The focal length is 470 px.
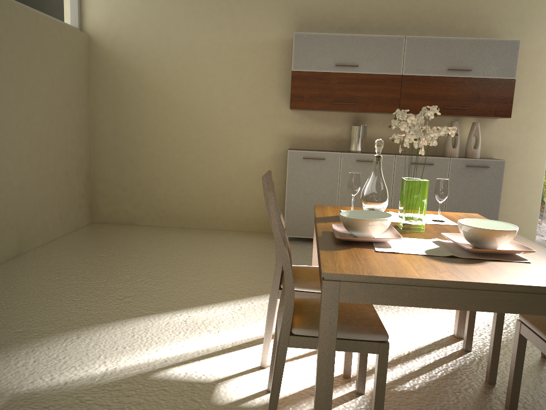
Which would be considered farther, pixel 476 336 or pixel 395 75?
pixel 395 75

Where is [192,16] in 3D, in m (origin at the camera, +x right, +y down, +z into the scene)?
(-0.91, -2.12, 5.32)

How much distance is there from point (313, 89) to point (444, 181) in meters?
2.79

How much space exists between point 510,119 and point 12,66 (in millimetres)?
5034

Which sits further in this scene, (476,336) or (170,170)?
(170,170)

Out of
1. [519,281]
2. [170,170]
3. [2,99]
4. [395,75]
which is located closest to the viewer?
[519,281]

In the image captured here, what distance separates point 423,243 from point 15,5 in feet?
13.0

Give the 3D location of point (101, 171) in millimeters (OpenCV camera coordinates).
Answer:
(-2059, -407, 5680)

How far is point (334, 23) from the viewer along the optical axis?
5232mm

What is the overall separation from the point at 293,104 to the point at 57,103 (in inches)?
95.7

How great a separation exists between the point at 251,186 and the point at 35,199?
2292 mm

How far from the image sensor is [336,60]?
16.3ft

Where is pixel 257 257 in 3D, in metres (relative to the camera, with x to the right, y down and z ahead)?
(-0.15, 0.51, 4.60)

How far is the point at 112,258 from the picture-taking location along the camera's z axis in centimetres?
435

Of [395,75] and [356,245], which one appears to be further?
[395,75]

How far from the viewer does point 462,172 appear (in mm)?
5059

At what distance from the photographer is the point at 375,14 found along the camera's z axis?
519 centimetres

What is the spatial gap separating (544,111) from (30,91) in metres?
5.30

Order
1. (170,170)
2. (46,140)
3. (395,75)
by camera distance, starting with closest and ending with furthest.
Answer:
(46,140) → (395,75) → (170,170)

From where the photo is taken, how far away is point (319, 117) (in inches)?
213

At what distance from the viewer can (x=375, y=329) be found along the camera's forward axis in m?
1.91

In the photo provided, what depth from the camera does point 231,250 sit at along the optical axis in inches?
190

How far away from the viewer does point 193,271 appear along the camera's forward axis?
13.4ft
